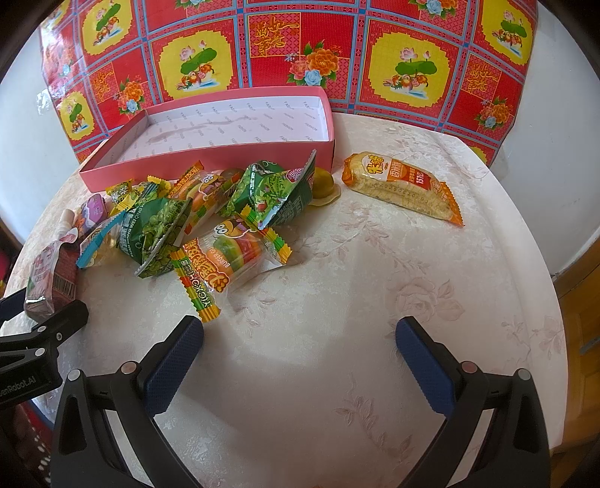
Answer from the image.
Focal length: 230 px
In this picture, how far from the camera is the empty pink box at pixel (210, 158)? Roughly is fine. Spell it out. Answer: sixteen centimetres
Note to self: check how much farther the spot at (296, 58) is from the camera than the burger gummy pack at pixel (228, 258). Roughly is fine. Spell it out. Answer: eleven centimetres
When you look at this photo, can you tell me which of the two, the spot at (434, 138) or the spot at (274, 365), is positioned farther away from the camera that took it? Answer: the spot at (434, 138)
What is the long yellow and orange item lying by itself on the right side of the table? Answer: It is a packaged snack in a yellow and orange wrapper.
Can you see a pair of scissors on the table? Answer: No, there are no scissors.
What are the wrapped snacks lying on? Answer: The pale, rose-patterned table.
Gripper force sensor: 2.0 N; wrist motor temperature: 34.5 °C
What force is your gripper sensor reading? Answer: My gripper force sensor reads 2.0 N.
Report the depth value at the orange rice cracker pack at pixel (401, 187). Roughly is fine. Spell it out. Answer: fifteen centimetres
